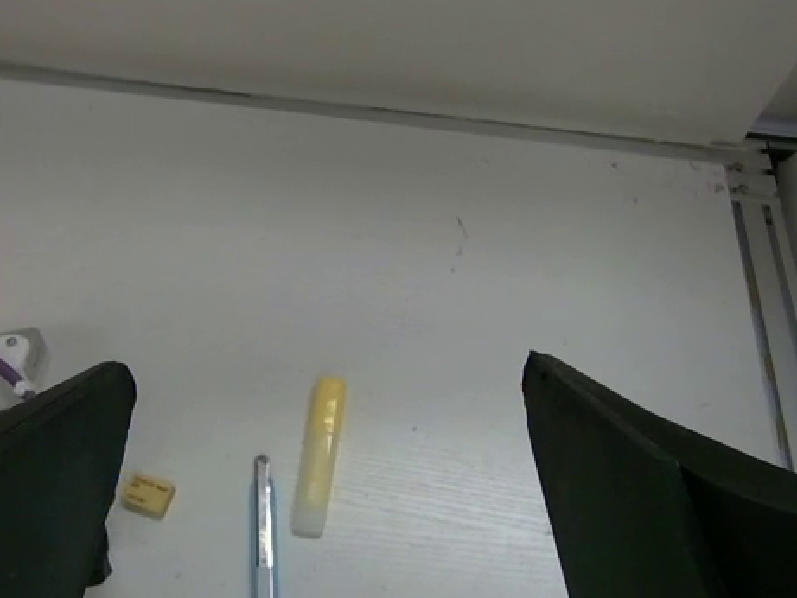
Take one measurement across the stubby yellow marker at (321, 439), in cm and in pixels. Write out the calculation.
Physical size ≈ 12.0 cm
Edge pixels: (305, 537), (332, 378)
Size in the image = sqrt((332 - 305)^2 + (537 - 378)^2) = 161 px
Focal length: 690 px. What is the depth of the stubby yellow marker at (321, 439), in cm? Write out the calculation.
Depth = focal length * physical size / size in the image = 690 * 12.0 / 161 = 51.4 cm
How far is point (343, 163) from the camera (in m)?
0.681
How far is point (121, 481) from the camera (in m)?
0.513
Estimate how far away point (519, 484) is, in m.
0.519
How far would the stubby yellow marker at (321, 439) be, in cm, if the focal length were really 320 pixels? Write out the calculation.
Depth = focal length * physical size / size in the image = 320 * 12.0 / 161 = 23.9 cm
